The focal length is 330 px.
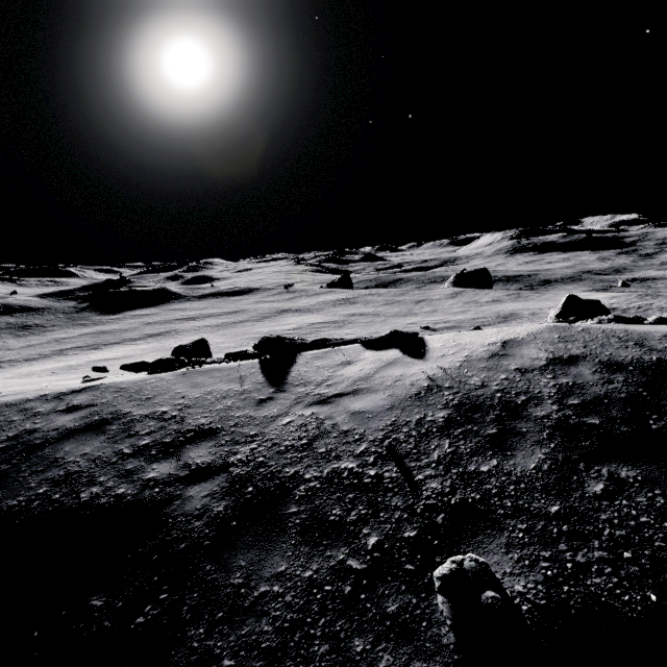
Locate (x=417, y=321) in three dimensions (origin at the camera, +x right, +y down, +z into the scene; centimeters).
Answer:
(1374, -196, 5462)

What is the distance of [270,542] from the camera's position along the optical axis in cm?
344

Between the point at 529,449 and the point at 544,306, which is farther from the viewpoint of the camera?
the point at 544,306

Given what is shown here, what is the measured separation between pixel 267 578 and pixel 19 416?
6765 mm

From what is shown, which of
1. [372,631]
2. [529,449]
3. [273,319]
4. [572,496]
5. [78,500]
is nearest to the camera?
[372,631]

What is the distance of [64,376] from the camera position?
28.9m

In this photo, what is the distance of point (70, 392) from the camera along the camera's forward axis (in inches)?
298

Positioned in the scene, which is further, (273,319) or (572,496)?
(273,319)

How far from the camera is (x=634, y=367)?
5.14 meters

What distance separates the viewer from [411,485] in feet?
12.4

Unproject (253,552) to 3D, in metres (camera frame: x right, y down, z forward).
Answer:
(-0.81, 2.22, 3.38)

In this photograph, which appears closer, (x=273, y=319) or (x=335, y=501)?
(x=335, y=501)

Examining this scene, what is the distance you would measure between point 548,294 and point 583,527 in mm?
79866

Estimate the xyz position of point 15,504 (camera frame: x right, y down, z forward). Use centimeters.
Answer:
(-426, 229, 446)

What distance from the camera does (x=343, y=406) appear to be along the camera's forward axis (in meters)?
5.57

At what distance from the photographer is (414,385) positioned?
5.70m

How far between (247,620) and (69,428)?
523 cm

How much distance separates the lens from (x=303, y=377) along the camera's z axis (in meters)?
7.32

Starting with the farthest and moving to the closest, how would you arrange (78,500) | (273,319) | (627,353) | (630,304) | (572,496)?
(273,319) > (630,304) > (627,353) > (78,500) > (572,496)

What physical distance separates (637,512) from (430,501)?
184 centimetres

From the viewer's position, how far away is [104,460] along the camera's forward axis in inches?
201

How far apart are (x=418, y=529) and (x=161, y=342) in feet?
197

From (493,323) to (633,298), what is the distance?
27.9 m
